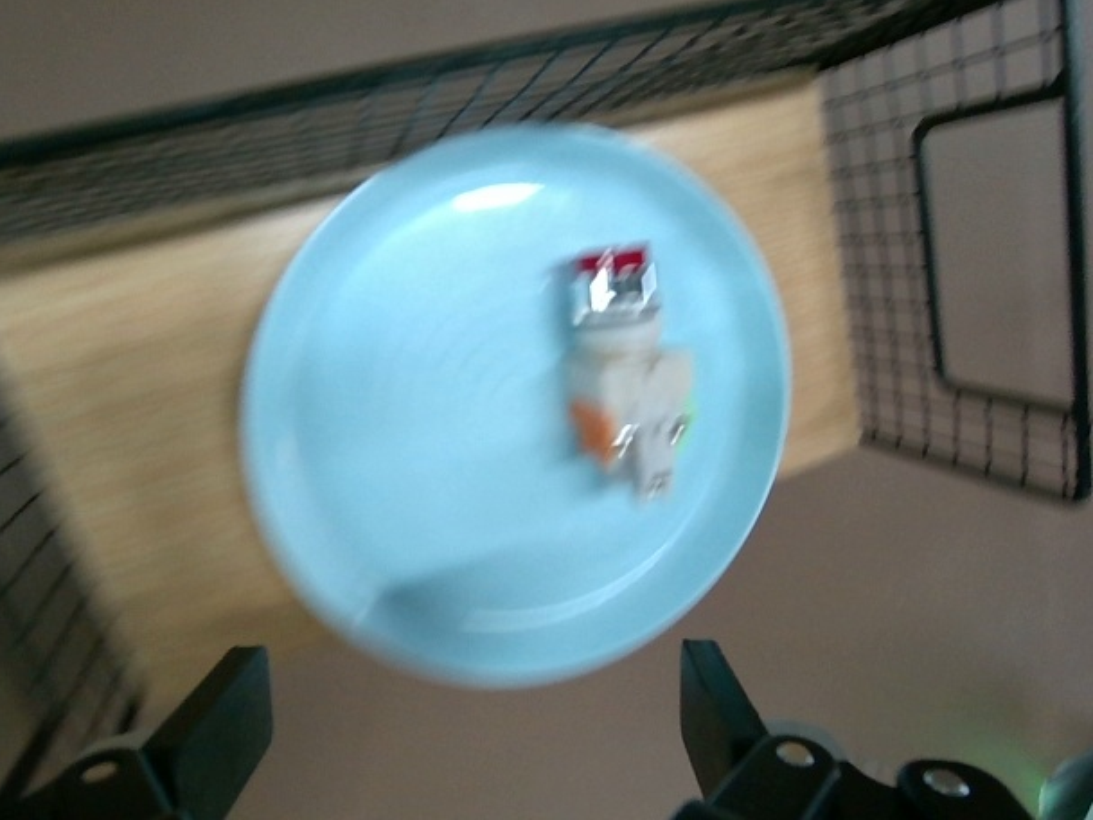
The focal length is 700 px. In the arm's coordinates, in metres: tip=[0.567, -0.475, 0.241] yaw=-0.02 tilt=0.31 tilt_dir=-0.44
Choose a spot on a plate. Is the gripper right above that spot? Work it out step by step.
Plate: at (435, 513)
Going straight down, the gripper lands at: (427, 531)
Error right in the image: about 0.003 m
Error up in the image: about 0.006 m
Image right, in the arm's axes = (cos(yaw), sin(yaw)) = (cos(-0.02), sin(-0.02)) = (1.000, -0.020)
Image up, in the arm's axes = (-sin(yaw), cos(yaw)) = (0.020, 1.000)
Move = error right * image right + error up * image up = 0.003 * (1.000, -0.020) + 0.006 * (0.020, 1.000) = (0.003, 0.006) m
New position = tip + move = (0.567, -0.475) + (0.003, 0.006) = (0.570, -0.469) m
Distance to move = sqrt(0.003^2 + 0.006^2) = 0.007 m
Lined up (within 0.02 m)? 0.007 < 0.02, so yes
